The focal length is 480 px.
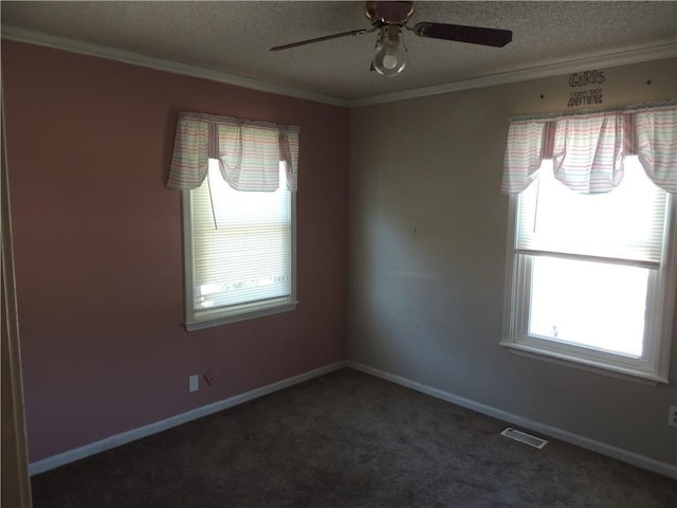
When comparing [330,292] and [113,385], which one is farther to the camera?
[330,292]

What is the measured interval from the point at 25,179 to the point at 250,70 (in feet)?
5.07

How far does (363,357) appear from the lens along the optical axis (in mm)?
4457

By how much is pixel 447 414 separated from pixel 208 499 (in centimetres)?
184

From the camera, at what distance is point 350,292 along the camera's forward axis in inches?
177

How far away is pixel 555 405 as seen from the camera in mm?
3236

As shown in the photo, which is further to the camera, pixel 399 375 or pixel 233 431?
pixel 399 375

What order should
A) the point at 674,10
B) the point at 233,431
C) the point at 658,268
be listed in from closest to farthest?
the point at 674,10, the point at 658,268, the point at 233,431

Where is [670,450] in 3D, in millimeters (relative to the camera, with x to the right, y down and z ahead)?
(1958, 1158, 2818)

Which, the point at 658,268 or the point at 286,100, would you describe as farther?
the point at 286,100

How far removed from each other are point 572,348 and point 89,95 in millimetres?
3409

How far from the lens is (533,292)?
3328mm

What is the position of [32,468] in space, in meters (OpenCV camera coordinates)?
(-1.76, 1.23, 2.74)

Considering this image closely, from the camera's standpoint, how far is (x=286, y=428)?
336 cm

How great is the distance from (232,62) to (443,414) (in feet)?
9.51

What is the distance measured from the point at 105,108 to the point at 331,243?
6.96 ft

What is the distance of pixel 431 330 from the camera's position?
389cm

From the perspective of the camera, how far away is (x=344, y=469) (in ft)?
9.43

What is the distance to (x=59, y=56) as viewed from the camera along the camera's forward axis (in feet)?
8.73

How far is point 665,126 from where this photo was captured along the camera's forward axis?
264 centimetres

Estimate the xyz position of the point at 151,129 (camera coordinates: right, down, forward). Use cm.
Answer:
(-120, -80, 306)

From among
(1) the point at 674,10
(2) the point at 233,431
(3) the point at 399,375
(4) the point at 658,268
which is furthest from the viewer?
(3) the point at 399,375

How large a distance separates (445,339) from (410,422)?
2.37 feet
